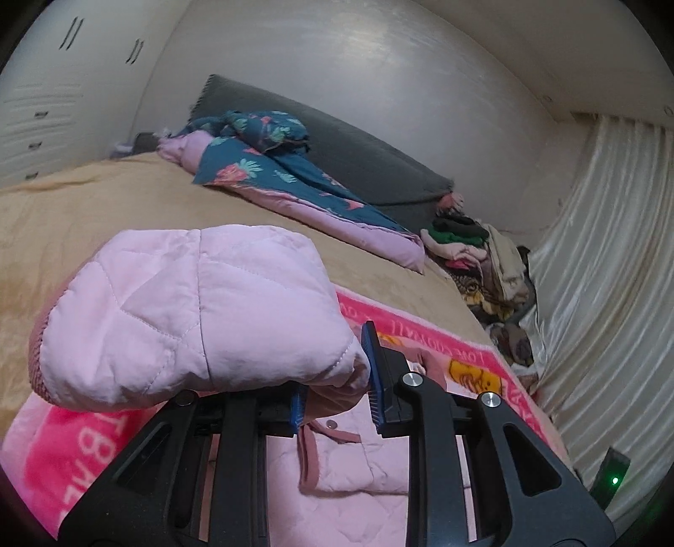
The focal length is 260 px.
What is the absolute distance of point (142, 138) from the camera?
141.2cm

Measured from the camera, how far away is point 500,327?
1605 mm

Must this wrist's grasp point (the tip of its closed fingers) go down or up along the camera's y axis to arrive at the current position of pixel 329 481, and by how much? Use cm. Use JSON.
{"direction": "down", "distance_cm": 18.3}

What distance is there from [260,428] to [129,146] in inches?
109.82

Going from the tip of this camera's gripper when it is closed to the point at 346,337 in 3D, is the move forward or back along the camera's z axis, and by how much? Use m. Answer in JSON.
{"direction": "back", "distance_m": 0.049}

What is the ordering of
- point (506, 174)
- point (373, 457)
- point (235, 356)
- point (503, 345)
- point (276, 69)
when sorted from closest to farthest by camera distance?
point (235, 356) < point (373, 457) < point (503, 345) < point (276, 69) < point (506, 174)

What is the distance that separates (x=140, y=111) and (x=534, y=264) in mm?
3788

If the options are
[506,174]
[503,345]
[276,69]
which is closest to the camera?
[503,345]

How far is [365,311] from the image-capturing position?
67.3 cm

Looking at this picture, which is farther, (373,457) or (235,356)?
(373,457)

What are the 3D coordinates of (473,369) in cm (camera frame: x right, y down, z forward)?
(37.9, 28.4, 60.7)

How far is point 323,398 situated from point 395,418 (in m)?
0.035

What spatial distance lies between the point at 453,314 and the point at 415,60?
212.5 cm

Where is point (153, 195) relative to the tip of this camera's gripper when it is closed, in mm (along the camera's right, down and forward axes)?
(-646, -290, 594)

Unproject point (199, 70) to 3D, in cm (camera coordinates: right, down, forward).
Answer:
(-119.4, -171.4, 151.2)

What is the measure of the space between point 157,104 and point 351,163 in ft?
6.244

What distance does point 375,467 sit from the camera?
22.2 centimetres

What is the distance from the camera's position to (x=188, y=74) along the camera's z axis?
4.961 feet

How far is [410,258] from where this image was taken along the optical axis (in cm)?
130.0

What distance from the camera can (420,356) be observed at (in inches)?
21.20

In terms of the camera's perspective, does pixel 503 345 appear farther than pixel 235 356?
Yes

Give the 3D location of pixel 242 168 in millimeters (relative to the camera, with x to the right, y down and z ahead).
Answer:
(-429, -453, 1064)

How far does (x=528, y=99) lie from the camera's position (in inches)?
69.52

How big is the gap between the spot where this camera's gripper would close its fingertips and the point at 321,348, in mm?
57

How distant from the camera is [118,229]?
1.546 feet

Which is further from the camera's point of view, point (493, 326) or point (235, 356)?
point (493, 326)

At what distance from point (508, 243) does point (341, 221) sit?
1.460m
